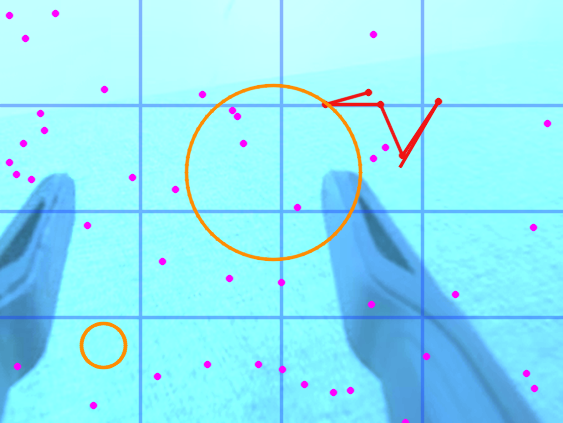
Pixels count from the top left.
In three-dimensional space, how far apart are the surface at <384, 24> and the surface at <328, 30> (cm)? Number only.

5.8

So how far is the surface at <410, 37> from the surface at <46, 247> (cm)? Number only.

54.0

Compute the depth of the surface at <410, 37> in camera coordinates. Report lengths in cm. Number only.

57.8

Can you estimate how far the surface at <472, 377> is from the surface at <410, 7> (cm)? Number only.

53.6

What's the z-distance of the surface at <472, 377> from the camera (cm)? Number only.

7.4

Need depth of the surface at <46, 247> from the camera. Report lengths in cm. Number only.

8.8

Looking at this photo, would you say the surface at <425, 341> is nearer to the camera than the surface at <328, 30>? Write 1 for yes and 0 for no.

1

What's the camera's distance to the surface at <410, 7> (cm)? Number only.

56.0

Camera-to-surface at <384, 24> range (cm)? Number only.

55.3

